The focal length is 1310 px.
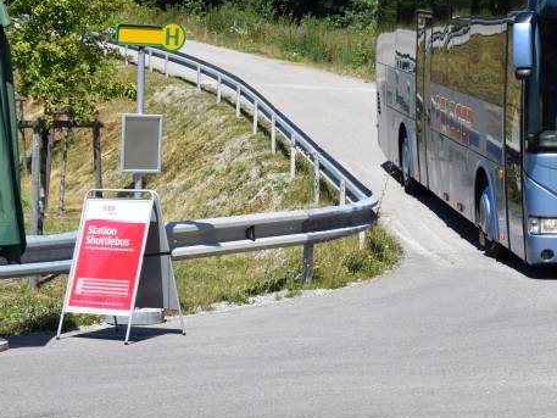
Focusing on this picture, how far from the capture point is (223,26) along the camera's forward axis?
196ft

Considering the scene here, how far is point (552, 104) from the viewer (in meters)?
13.4

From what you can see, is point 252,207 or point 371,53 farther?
point 371,53

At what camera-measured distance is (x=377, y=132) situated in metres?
27.1

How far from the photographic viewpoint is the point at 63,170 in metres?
32.2

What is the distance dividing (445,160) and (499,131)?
337cm

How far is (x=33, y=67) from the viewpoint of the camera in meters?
27.5

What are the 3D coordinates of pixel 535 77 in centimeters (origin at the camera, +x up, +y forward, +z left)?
(136, 1339, -267)

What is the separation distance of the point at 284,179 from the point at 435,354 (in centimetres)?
1501

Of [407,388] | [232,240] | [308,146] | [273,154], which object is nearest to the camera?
[407,388]

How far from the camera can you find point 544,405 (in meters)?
8.29

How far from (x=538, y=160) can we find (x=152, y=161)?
4158 millimetres

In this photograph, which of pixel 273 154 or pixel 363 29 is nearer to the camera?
pixel 273 154

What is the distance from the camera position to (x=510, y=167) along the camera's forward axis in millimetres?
14217

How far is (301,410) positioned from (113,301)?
3201 mm

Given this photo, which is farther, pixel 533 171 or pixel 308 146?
pixel 308 146

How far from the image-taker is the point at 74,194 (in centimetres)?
3498

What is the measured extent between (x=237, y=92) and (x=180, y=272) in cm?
1644

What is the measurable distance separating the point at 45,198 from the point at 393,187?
8.69m

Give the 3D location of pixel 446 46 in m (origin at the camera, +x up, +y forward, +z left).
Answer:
(2.21, 17.65, -2.29)

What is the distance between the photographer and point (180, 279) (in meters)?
15.1

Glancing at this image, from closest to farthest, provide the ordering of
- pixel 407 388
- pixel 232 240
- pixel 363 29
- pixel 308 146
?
pixel 407 388 < pixel 232 240 < pixel 308 146 < pixel 363 29

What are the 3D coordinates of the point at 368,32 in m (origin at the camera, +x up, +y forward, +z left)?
(7.59, 55.79, -3.85)
